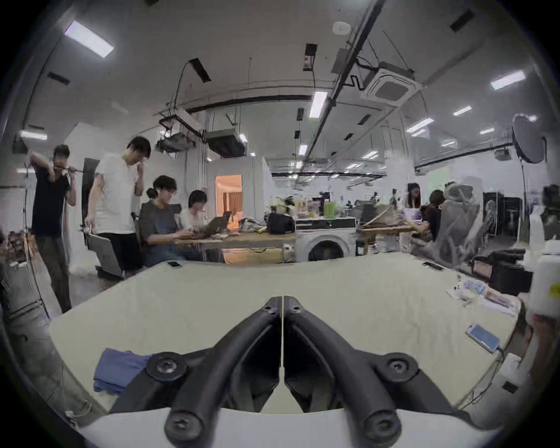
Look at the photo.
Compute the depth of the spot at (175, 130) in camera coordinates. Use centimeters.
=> 423.8 cm
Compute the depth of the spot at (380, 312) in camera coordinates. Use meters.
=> 0.479 m
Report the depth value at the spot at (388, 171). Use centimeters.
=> 570.3 cm
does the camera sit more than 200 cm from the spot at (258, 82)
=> Yes
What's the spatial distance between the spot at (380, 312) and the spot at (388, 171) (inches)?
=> 279.1 in
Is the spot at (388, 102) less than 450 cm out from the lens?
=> Yes
